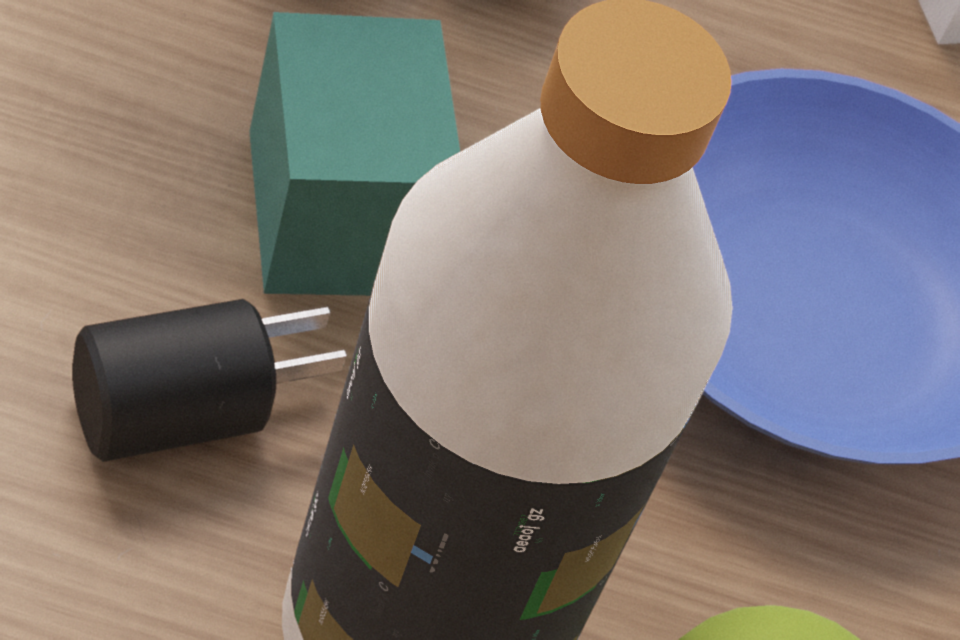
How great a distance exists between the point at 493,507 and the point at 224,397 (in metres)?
0.118

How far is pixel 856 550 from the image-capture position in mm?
598

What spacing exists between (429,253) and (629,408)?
0.045m

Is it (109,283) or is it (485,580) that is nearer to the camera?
(485,580)

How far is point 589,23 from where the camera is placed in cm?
40.6

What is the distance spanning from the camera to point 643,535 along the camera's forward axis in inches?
23.13

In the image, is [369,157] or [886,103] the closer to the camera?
[369,157]

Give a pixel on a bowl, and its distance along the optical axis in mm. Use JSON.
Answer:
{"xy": [838, 265], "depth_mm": 645}

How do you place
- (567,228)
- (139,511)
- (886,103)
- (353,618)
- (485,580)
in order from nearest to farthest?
1. (567,228)
2. (485,580)
3. (353,618)
4. (139,511)
5. (886,103)

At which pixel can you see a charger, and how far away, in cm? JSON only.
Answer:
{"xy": [185, 376], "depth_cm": 55.0}

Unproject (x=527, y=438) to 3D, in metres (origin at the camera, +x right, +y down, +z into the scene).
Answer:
(0.009, 0.021, 0.436)

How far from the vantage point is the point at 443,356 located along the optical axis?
0.432m

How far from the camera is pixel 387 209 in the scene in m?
0.583

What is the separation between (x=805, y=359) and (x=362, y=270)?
0.387ft

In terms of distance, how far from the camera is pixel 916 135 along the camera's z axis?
0.654 m

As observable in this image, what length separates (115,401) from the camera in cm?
54.4

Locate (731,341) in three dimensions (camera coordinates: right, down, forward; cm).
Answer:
(6.5, 0.6, 62.3)

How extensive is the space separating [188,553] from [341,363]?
5.7 centimetres

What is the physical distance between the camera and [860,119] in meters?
0.655
